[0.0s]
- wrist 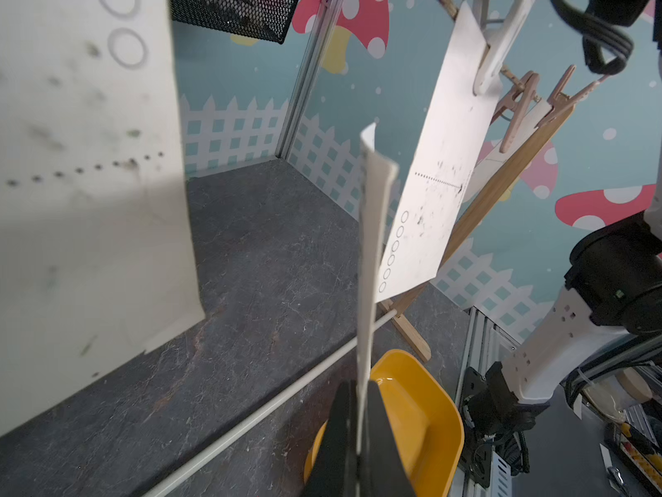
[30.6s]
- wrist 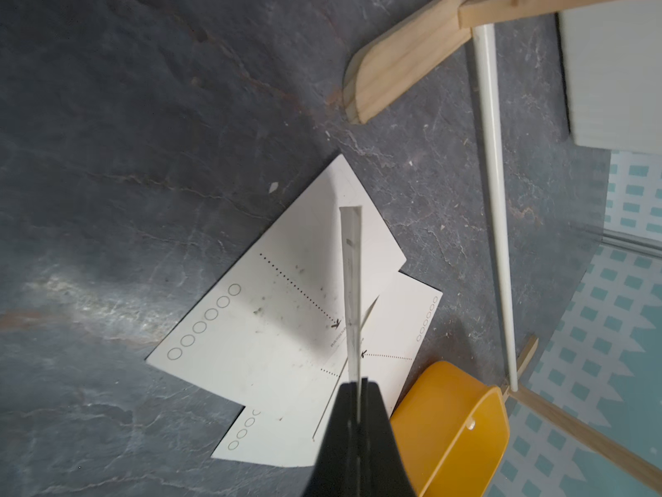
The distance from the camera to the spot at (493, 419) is 0.368 m.
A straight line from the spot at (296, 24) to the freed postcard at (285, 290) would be 0.129 m long.
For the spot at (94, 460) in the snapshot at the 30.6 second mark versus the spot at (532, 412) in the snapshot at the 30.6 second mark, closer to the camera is the spot at (94, 460) in the snapshot at the 30.6 second mark.
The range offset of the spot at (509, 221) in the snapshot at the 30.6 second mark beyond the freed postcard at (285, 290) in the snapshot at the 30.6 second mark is 0.157 m.
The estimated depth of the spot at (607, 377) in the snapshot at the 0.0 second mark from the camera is 0.621 m.
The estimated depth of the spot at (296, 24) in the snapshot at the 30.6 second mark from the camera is 0.130 m.
